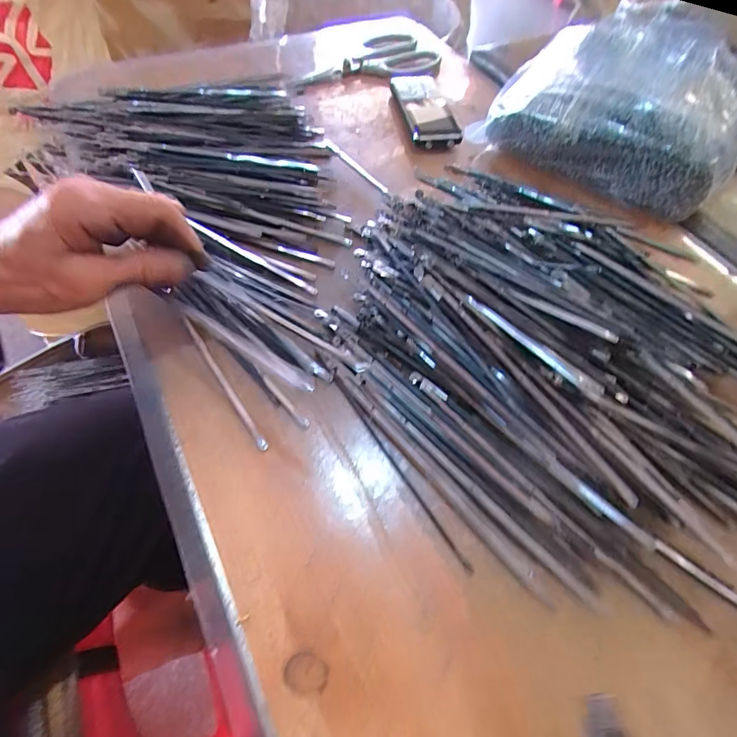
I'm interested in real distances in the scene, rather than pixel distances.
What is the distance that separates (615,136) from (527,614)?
15.47 inches

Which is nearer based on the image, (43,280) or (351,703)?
(351,703)

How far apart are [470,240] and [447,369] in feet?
0.305

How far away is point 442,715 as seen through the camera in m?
0.200

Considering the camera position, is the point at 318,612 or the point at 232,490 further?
the point at 232,490

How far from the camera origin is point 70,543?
0.298m

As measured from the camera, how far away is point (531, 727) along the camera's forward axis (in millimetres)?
195

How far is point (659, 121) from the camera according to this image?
0.348 metres

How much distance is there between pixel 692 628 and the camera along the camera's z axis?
22.3 cm

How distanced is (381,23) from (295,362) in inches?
21.05

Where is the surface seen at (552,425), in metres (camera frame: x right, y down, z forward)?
(0.112, 0.035, 0.258)

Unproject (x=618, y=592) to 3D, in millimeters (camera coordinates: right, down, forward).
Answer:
(134, 120, 228)

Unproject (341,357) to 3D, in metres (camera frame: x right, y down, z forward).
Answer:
(-0.018, -0.007, 0.284)

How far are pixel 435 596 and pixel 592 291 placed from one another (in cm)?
21.7

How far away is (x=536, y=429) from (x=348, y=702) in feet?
0.568

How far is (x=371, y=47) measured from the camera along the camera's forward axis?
56.1 centimetres

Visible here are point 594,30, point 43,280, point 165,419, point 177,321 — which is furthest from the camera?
point 594,30

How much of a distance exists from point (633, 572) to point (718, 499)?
0.246 ft

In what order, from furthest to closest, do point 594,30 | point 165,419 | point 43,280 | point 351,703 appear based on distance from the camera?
point 594,30 > point 165,419 > point 43,280 > point 351,703

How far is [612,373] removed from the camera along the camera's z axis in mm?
265

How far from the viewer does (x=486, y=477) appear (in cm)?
25.3

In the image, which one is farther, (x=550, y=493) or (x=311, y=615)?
(x=550, y=493)

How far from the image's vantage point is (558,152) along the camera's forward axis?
395 mm
